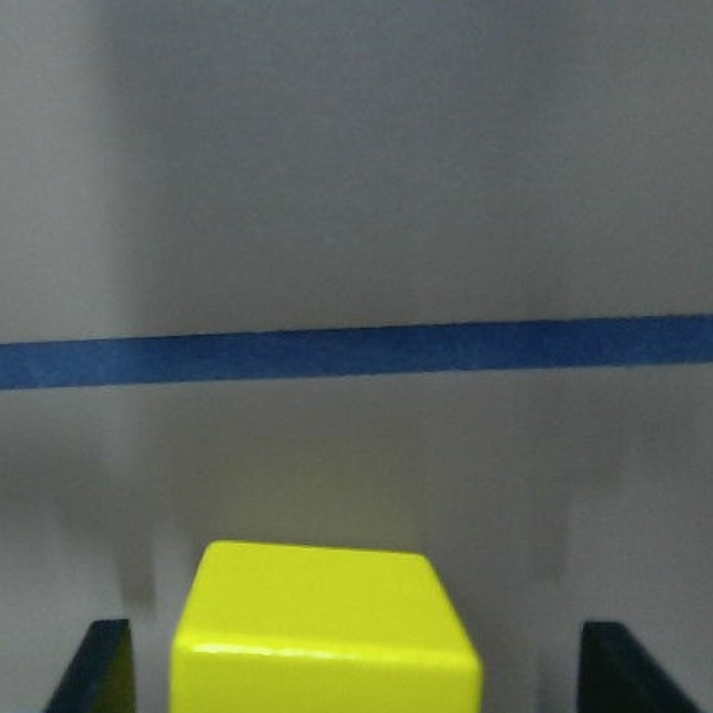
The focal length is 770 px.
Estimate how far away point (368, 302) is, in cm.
16.9
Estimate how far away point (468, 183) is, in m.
0.165
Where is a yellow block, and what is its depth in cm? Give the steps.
Pixel: (323, 675)
Edge pixels: (170, 666), (481, 666)
Size in pixels = 481 - 170 = 311 px
Physical size: about 5.2 cm
Depth = focal length * physical size / size in pixels = 770 * 5.2 / 311 = 12.9 cm
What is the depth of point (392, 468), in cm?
17.5
